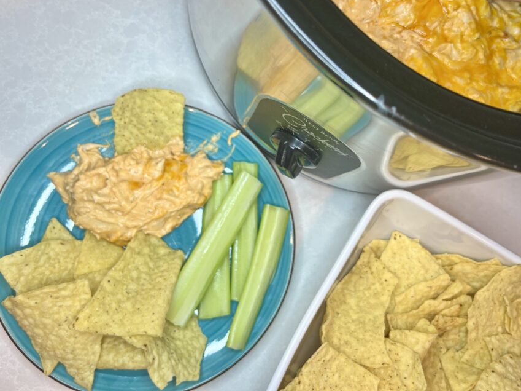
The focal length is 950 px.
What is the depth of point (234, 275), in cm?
67.2
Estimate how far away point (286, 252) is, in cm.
67.4
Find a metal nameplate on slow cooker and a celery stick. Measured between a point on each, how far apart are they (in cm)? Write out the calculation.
Metal nameplate on slow cooker: at (307, 134), depth ≈ 58.8 cm
Celery stick: at (211, 249), depth ≈ 65.5 cm
Difference across the image ≈ 10.2 cm
Depth difference = 65.5 - 58.8 = 6.7 cm
Straight-line distance = √(difference across the image² + depth difference²) = √(10.2² + 6.7²) = 12.2 cm
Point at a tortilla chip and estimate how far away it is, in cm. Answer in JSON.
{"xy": [360, 312], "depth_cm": 65.1}
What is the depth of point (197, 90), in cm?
70.7
